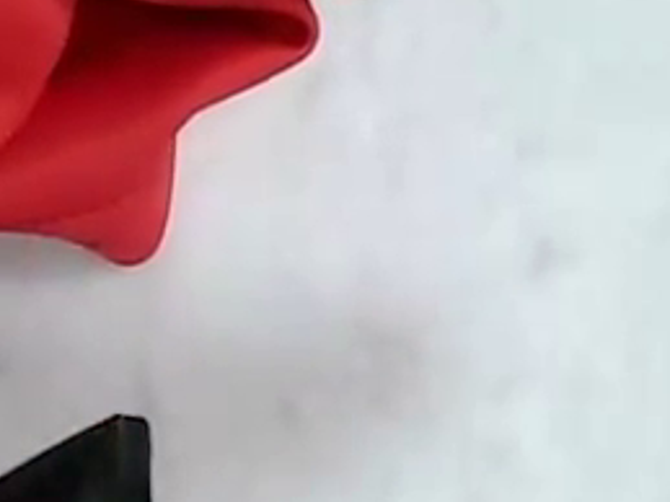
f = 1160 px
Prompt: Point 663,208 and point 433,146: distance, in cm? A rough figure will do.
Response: 4 cm.

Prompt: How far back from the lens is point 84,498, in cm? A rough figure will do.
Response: 11 cm.

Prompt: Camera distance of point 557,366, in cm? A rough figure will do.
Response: 17 cm.

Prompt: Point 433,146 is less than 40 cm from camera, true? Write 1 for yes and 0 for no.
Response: 1

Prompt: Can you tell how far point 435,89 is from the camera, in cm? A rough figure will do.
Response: 18 cm.

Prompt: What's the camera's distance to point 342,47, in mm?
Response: 178 mm.

